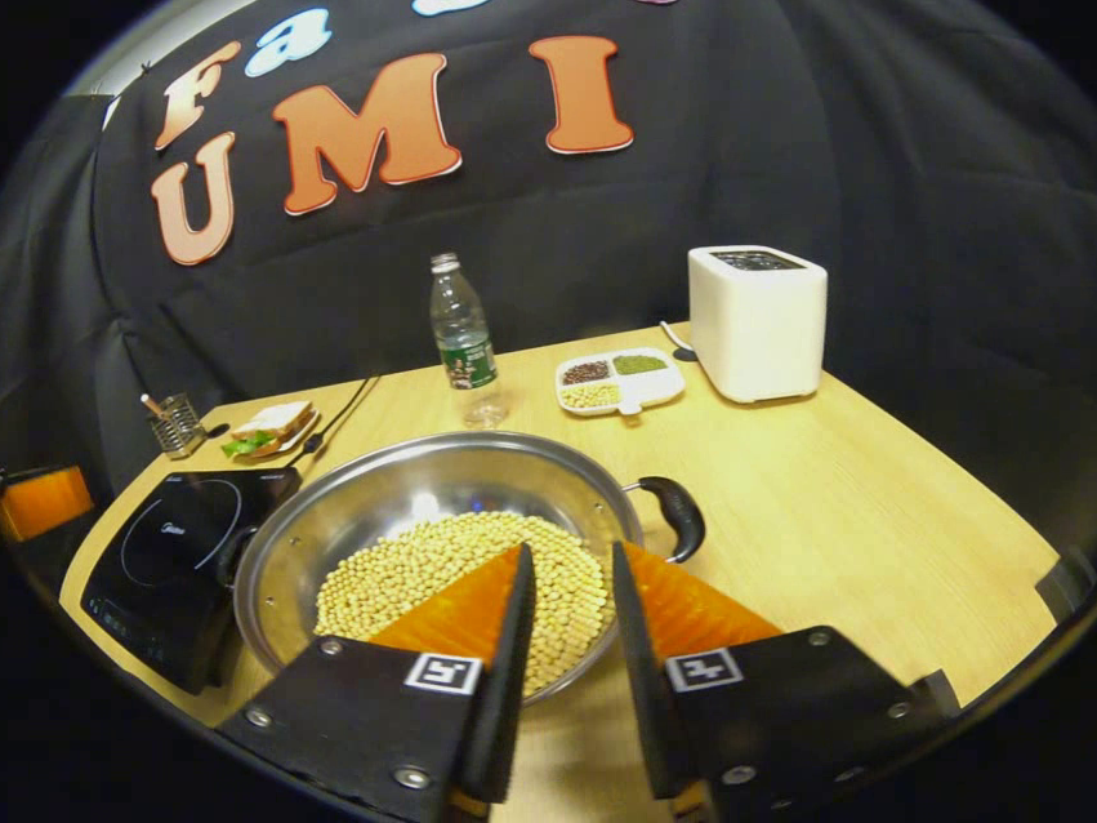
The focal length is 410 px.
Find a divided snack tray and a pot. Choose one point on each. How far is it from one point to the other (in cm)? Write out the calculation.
Divided snack tray: at (652, 386), depth ≈ 49.5 cm
Pot: at (453, 472), depth ≈ 32.9 cm
Gap in the image plane ≈ 21.4 cm
Depth gap = 49.5 - 32.9 = 16.6 cm
Total distance = sqrt(gap in the image plane^2 + depth gap^2) = sqrt(21.4^2 + 16.6^2) = 27.1 cm
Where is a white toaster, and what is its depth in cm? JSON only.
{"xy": [756, 285], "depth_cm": 36.6}
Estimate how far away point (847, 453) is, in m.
0.32
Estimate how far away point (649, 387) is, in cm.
49.2
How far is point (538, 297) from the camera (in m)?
0.77
